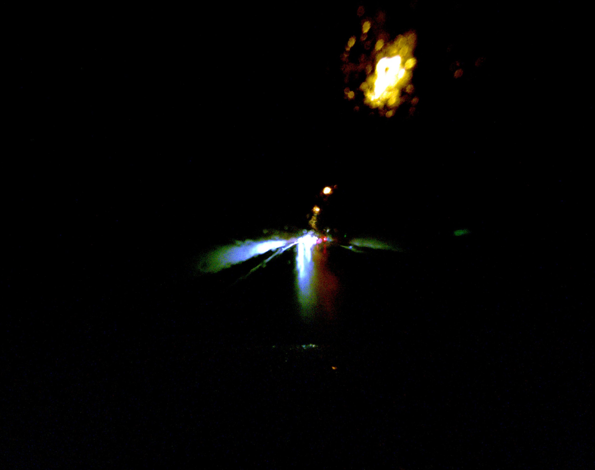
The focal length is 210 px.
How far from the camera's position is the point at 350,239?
30076mm

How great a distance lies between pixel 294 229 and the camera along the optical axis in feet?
189

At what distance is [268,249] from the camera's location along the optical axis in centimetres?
2137

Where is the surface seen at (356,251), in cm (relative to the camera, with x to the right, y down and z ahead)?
(550, 131, 1974)

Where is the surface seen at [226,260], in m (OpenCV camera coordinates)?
(-3.34, 1.05, 9.65)

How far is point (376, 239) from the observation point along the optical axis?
19.2 meters

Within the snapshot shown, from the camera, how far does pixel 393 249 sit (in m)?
15.4

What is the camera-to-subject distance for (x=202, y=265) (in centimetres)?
731

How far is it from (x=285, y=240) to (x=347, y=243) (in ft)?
41.4

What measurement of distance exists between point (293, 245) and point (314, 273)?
2728 centimetres

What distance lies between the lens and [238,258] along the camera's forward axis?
1147cm

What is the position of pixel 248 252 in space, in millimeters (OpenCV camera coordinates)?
(-3263, 988, 13632)

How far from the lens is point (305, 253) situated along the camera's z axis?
61.0ft

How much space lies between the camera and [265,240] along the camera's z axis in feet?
67.2
